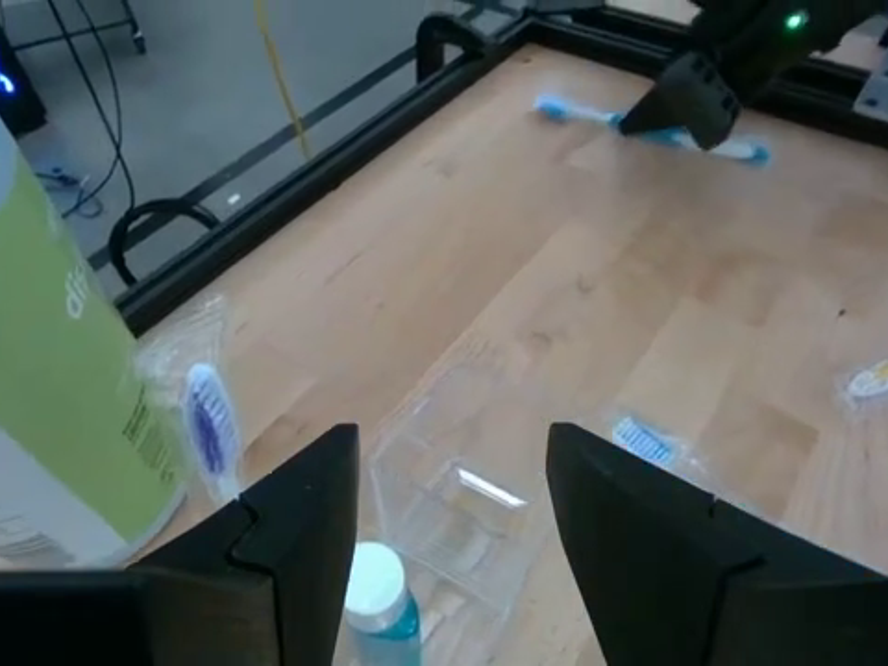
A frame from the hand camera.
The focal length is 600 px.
If I wanted my jaws lined up with the teal white-capped tube located at <380, 602>, how far would I slide sideways in mm? left by 15
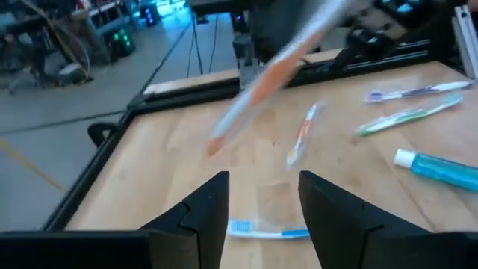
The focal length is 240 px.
If I wanted my jaws lined up with the white cap, how far would I slide sideways in mm? right by 207
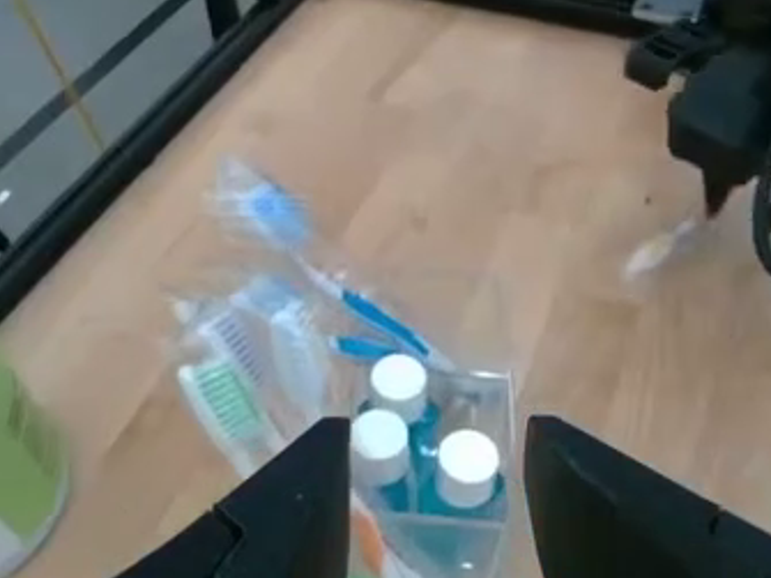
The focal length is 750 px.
If I wanted my jaws lined up with the white cap located at <468, 452>, how far would I slide sideways in mm? right by 27
